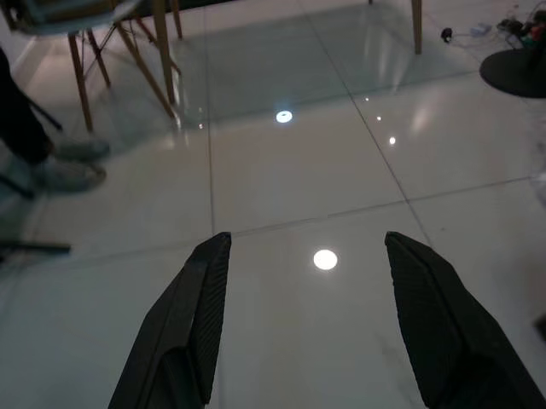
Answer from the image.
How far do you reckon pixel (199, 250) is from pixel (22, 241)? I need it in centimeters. 110.5 cm
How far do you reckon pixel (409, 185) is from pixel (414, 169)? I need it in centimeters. 7.0 cm
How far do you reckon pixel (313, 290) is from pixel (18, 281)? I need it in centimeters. 78.9 cm
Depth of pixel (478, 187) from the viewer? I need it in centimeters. 97.2 cm
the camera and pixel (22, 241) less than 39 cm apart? No
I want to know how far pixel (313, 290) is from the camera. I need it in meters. 0.836 m
